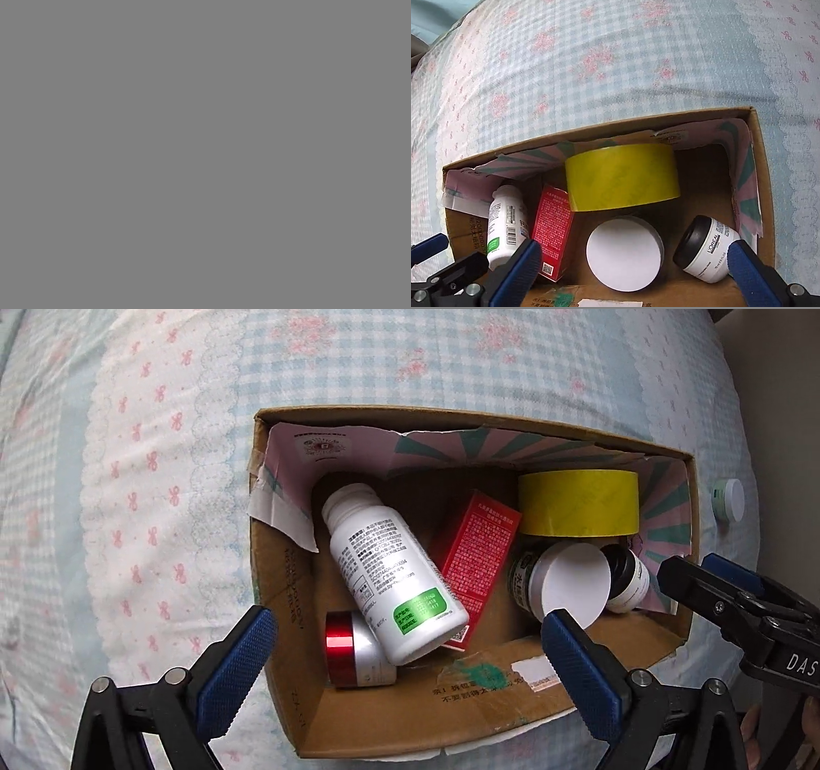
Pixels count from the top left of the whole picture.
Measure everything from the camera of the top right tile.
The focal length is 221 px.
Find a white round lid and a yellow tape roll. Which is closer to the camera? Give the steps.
White round lid: at (623, 257), depth ~ 17.9 cm
Yellow tape roll: at (623, 182), depth ~ 14.8 cm
Depths: 14.8 < 17.9
Closer to the camera: yellow tape roll
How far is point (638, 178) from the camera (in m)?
0.15
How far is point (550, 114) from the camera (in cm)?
25.5
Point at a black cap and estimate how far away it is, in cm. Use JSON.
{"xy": [693, 241], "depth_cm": 17.1}
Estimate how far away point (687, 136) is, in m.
0.16
